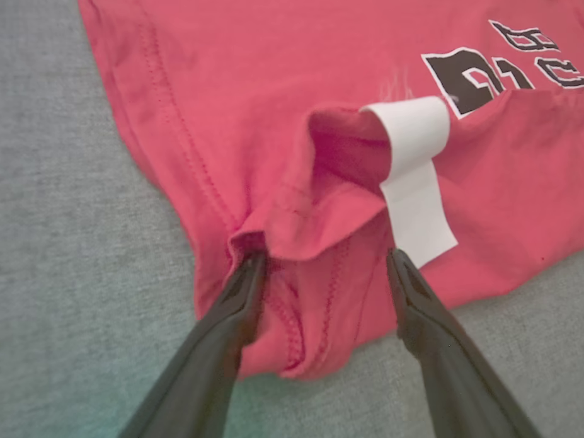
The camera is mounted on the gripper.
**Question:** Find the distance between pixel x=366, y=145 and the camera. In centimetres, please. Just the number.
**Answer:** 9.4

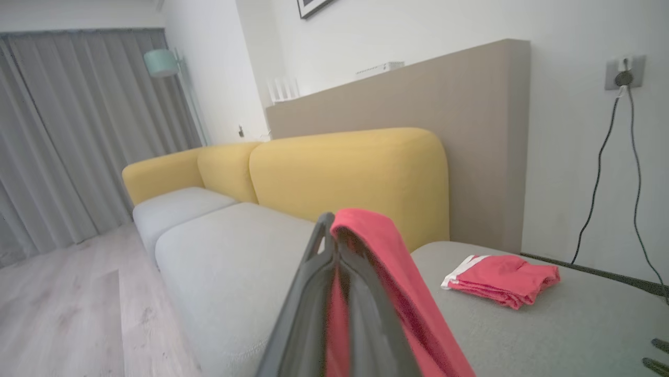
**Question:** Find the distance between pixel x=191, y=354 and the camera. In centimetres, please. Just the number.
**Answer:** 98.2

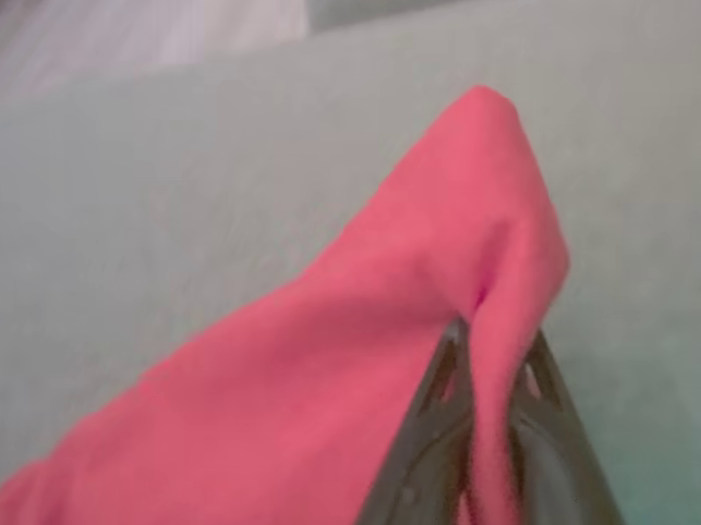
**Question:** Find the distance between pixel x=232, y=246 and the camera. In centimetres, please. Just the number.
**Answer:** 23.3

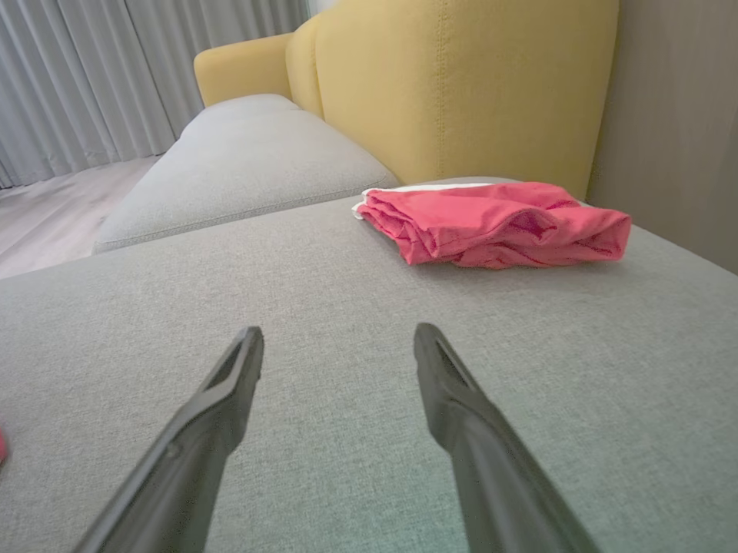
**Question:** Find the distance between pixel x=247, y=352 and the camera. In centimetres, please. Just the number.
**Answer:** 9.2

